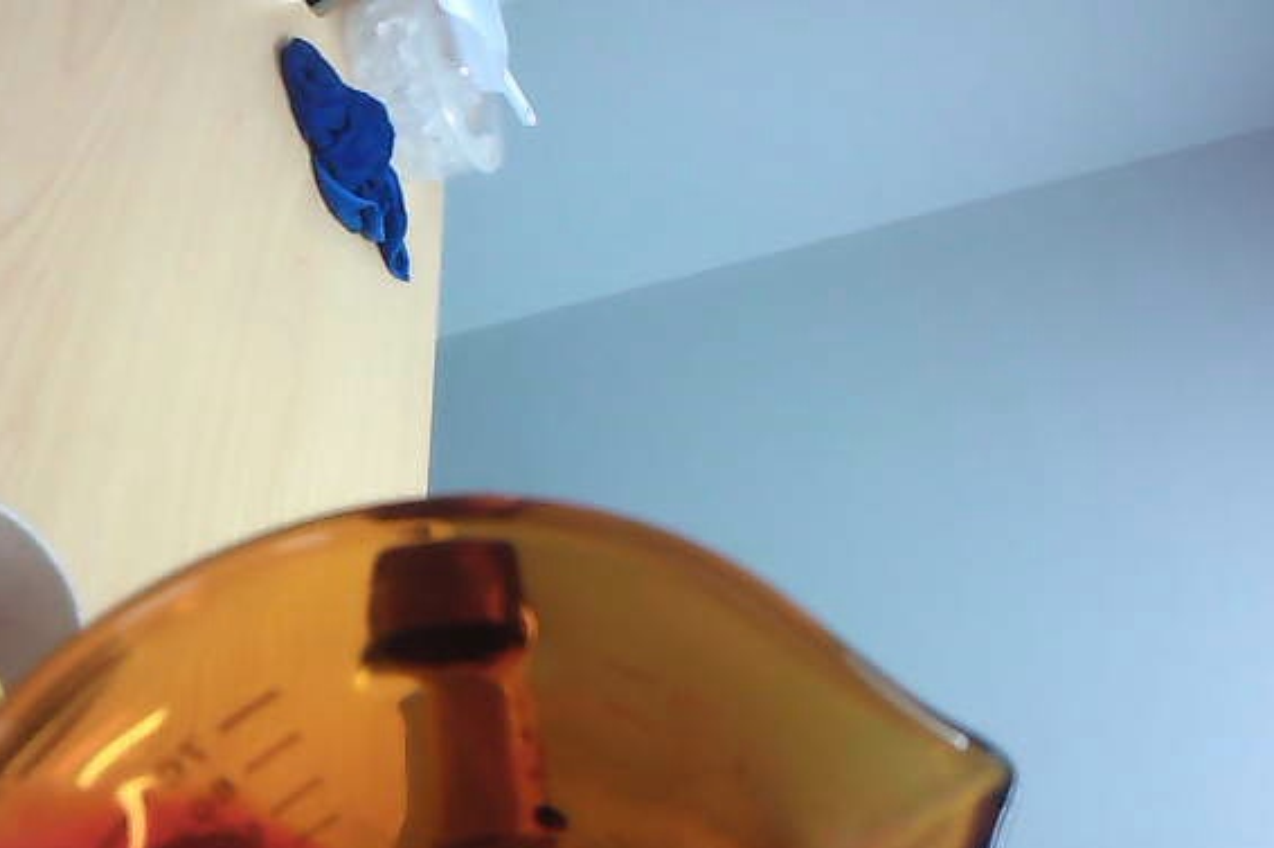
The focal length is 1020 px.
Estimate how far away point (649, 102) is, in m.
1.963
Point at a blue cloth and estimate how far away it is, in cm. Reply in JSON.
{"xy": [347, 129], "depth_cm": 70.7}
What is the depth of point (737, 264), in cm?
229.6
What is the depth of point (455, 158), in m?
0.862
